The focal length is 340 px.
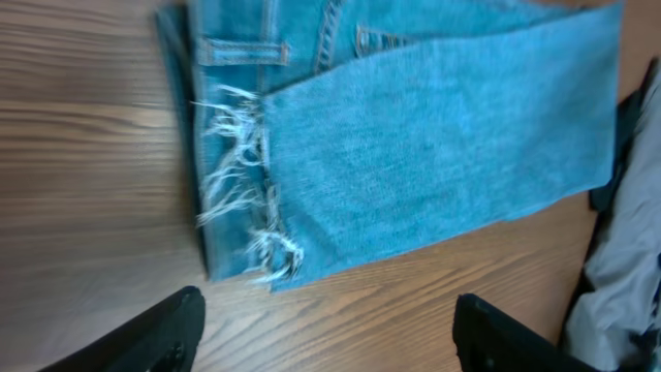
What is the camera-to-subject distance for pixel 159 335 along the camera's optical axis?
0.071 metres

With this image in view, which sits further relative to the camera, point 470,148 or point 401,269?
point 401,269

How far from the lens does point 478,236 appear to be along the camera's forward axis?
0.391 metres

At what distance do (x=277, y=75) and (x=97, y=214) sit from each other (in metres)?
0.143

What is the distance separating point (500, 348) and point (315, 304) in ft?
0.807

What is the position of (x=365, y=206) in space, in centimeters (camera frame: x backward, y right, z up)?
(-24.3, 2.4, -1.4)

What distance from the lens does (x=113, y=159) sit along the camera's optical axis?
209 millimetres

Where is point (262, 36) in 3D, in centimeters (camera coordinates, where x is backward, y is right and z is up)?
(-18.7, -3.9, 8.4)

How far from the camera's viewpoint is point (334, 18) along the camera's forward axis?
0.216m

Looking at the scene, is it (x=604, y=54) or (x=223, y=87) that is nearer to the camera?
(x=223, y=87)

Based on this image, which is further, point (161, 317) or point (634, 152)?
point (634, 152)

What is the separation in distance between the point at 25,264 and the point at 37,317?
0.036 m

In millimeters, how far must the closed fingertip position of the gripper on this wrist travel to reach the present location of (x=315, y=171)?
133

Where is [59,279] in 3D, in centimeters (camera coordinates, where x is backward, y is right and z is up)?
(-20.7, -17.0, -5.8)

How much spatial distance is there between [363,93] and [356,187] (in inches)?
2.61

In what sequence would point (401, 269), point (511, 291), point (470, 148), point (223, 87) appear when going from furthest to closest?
point (511, 291)
point (401, 269)
point (470, 148)
point (223, 87)

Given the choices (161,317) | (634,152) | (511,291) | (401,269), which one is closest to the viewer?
(161,317)

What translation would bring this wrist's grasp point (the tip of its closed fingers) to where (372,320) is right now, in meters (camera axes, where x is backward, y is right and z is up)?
(-0.242, 0.042, -0.101)

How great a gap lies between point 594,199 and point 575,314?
0.620 feet

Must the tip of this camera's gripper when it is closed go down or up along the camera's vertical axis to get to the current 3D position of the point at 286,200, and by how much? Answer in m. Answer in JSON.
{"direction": "up", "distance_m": 0.025}

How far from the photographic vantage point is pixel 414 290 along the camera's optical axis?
358 millimetres

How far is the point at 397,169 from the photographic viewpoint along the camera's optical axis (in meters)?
0.257

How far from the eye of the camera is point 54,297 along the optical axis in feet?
0.682

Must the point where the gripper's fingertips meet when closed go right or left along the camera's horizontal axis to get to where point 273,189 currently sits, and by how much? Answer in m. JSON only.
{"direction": "left", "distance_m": 0.035}

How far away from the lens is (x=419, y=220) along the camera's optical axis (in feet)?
0.879

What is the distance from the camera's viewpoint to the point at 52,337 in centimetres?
21.2

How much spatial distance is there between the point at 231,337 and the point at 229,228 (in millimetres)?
118
